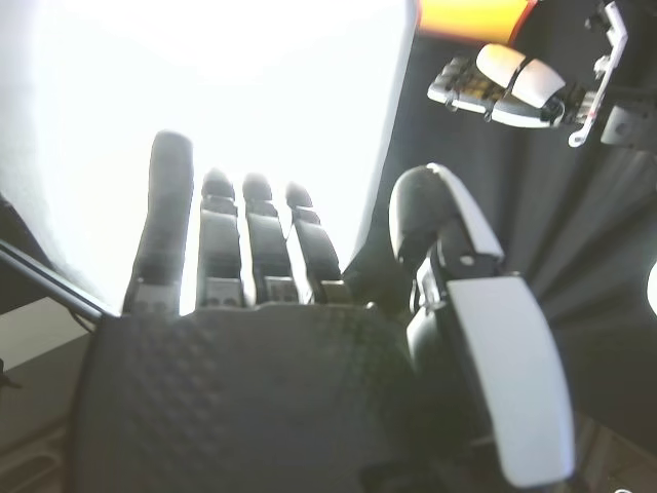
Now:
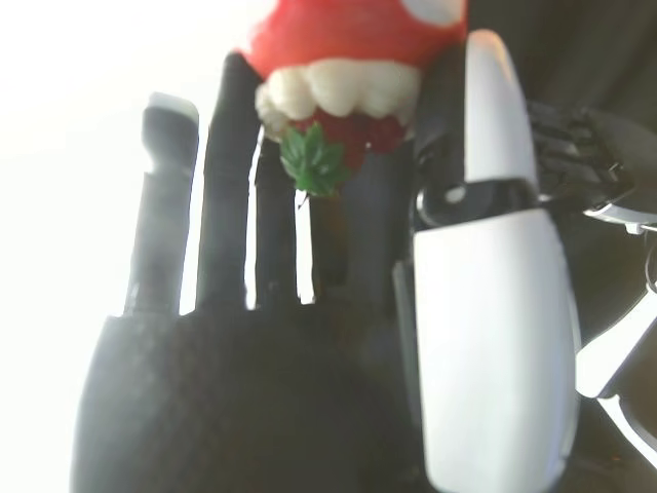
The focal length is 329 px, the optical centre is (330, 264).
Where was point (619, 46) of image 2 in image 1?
out of view
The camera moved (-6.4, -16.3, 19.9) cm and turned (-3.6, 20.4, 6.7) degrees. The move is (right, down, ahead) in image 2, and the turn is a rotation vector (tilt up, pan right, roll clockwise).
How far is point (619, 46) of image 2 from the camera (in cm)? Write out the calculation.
Match in image 1: out of view, so can't triangulate
Estimated depth ≈ 51.3 cm
